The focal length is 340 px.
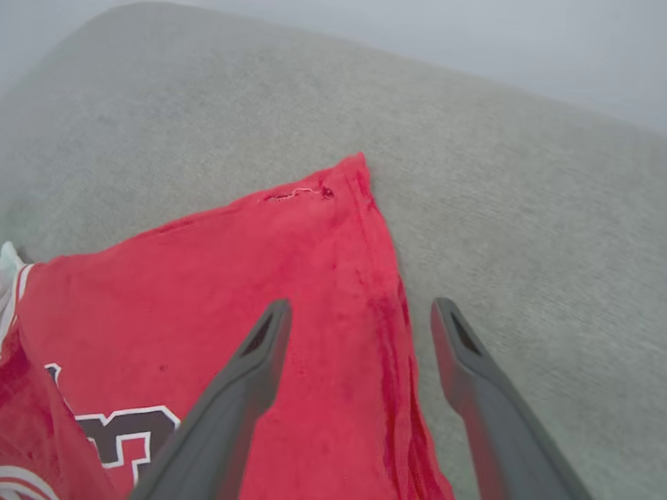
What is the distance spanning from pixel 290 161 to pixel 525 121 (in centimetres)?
19.0

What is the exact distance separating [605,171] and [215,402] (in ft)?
0.939

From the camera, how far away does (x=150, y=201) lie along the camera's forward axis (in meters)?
0.290

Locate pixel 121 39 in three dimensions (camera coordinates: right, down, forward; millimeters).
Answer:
(-257, -256, 421)

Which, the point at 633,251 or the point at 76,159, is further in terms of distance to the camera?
the point at 76,159

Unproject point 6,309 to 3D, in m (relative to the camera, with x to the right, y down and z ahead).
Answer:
(-0.245, 0.045, 0.264)

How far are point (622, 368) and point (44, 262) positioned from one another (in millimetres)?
409

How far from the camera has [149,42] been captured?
1.323 ft

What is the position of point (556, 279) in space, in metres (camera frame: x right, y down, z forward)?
(0.138, 0.018, 0.204)

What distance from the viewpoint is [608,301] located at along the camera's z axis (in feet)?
0.638

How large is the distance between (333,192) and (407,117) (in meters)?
0.097

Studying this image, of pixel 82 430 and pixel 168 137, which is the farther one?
pixel 168 137

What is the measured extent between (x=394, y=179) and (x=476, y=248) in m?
0.078

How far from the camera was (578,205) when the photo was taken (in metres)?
0.224

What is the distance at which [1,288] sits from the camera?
274mm

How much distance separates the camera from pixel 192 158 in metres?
0.301

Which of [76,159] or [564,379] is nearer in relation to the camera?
[564,379]

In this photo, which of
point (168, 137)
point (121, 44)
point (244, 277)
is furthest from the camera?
point (121, 44)

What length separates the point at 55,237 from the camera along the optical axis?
0.965 feet

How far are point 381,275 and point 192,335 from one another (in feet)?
0.410

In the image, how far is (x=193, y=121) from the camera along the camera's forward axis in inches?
12.66

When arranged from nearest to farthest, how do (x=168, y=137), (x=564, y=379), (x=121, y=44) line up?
(x=564, y=379) < (x=168, y=137) < (x=121, y=44)

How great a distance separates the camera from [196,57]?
369 mm
